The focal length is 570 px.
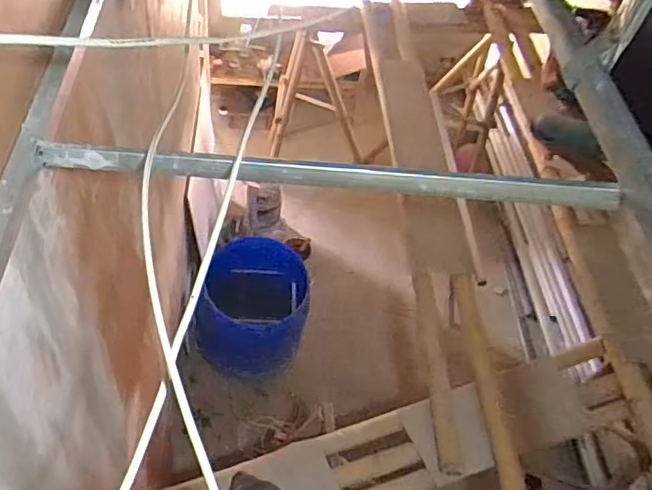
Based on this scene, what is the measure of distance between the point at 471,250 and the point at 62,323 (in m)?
1.81

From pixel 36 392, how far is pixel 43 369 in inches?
1.60

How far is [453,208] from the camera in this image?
8.122ft

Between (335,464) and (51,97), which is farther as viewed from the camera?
(335,464)

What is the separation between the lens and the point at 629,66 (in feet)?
8.02

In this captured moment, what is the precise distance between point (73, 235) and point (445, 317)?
1712mm

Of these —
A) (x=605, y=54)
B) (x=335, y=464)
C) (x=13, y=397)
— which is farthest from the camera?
(x=335, y=464)

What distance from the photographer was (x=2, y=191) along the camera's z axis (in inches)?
27.59

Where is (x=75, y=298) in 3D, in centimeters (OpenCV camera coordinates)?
(-50.4, 10.8, 106.2)

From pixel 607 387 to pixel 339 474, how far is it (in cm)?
112.8

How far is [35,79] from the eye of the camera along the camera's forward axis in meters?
0.82

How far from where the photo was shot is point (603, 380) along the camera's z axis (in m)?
2.45

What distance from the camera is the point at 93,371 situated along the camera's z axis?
3.983 feet

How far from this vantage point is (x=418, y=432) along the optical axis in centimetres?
207.7

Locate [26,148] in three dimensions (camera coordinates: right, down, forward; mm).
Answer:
(-431, -139, 755)

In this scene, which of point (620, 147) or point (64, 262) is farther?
point (64, 262)

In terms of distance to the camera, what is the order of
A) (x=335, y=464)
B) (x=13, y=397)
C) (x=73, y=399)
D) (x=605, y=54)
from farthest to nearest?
(x=335, y=464) → (x=73, y=399) → (x=605, y=54) → (x=13, y=397)

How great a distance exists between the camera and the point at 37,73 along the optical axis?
826 millimetres

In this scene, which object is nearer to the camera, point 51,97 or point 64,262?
point 51,97

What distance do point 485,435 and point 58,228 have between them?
1.76 meters

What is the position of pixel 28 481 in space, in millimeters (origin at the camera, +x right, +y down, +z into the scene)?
(-493, 393, 853)

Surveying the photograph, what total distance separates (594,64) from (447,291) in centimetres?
157.8

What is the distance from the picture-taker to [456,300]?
2460mm
